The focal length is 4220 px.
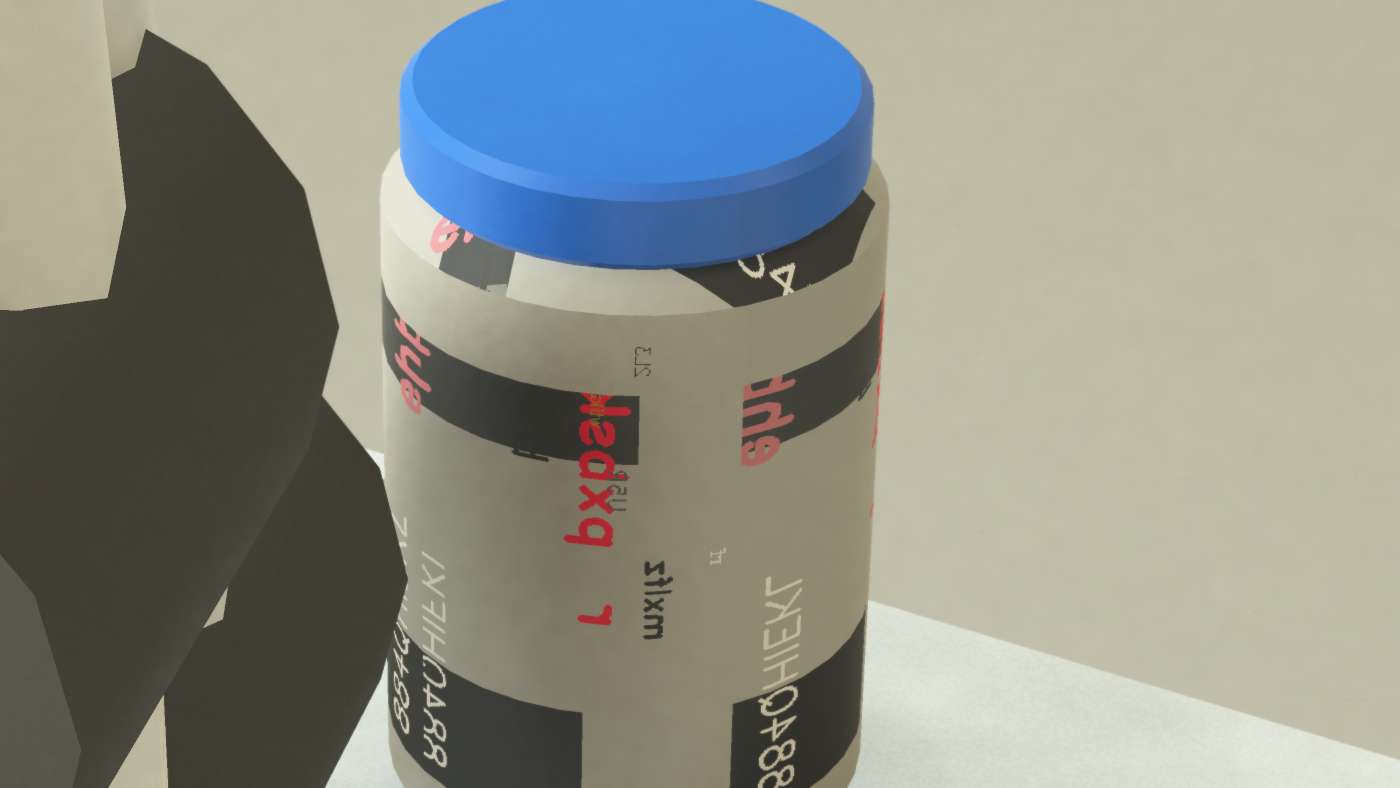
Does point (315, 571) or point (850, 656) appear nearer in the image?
point (315, 571)

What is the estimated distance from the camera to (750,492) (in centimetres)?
66.6

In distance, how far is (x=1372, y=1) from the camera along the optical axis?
3.024 m

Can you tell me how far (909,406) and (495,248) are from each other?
1.873 metres

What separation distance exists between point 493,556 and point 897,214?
2065 millimetres

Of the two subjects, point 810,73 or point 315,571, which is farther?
point 810,73

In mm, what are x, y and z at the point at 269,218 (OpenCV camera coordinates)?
(-52, -21, 506)

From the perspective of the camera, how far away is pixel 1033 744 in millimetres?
745

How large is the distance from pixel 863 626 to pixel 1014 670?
62mm

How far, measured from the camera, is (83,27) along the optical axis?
1.504ft

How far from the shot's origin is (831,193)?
655mm

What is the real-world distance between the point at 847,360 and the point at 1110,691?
11.9 centimetres

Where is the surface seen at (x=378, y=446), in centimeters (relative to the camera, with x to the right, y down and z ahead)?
(-18.8, 3.1, 246.4)

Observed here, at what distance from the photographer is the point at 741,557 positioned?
2.204 feet

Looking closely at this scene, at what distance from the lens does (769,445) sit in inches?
26.14

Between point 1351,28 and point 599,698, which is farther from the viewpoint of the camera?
point 1351,28

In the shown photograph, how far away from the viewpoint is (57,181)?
45.7cm
